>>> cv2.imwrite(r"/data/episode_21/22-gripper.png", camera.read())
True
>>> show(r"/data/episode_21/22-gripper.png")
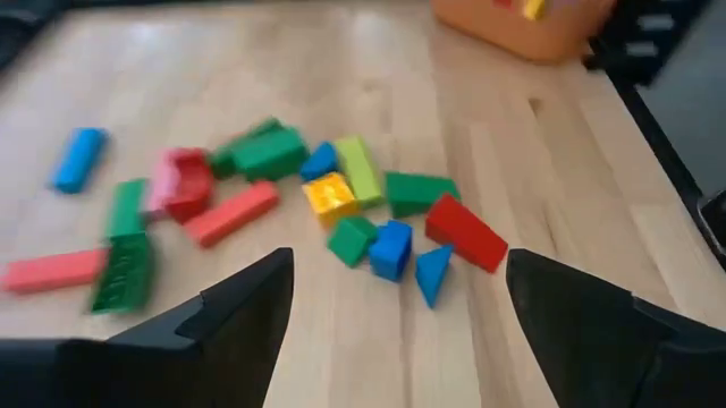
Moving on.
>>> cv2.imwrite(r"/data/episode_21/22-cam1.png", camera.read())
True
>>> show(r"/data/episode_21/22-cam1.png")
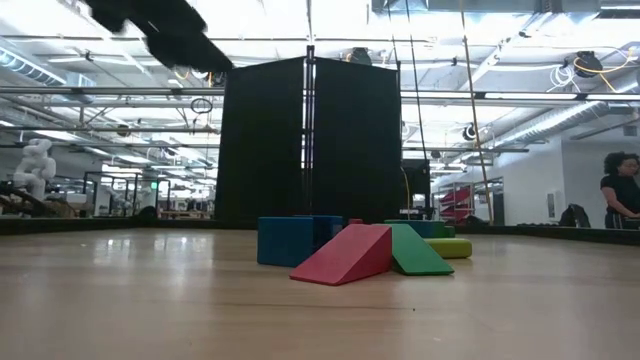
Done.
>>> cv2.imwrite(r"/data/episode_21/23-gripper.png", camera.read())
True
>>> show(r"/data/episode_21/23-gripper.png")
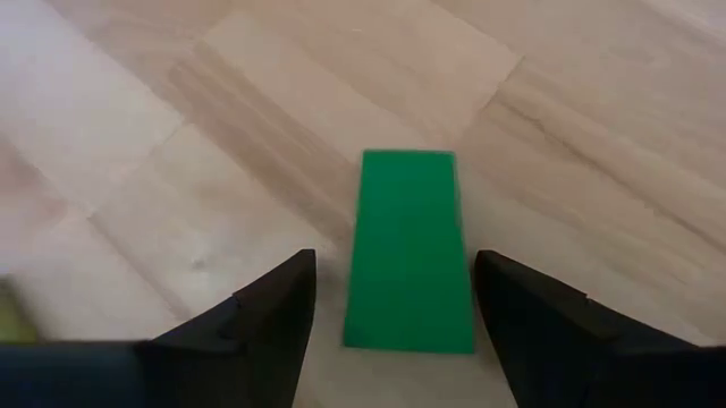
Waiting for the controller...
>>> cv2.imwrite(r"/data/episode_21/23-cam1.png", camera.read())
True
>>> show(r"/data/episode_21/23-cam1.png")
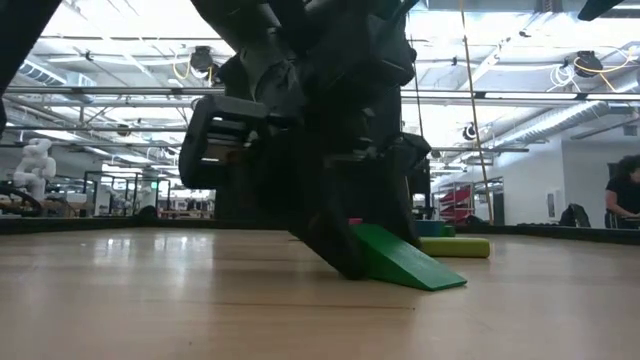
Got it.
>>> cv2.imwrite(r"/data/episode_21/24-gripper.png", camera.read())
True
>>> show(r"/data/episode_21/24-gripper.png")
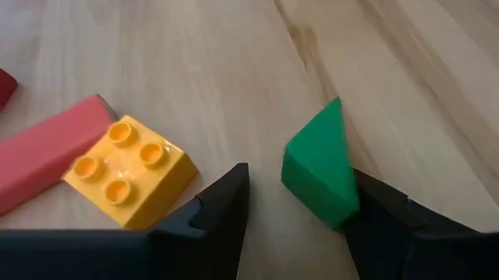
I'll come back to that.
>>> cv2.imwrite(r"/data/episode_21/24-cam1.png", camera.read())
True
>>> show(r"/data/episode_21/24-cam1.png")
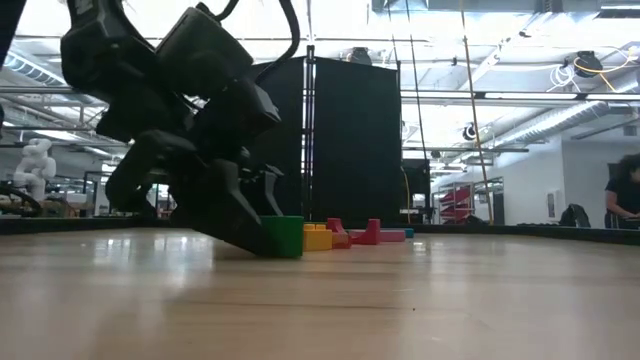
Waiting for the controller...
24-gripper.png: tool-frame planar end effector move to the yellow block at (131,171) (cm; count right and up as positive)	(-5.9, 1.0)
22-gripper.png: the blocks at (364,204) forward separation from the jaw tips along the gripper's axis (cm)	19.3
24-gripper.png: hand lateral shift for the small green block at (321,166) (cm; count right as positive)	0.8
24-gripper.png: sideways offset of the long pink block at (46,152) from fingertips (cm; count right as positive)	-9.7
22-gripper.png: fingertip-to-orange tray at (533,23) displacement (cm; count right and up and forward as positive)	(15.9, 10.6, 31.6)
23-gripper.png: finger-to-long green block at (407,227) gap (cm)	1.5
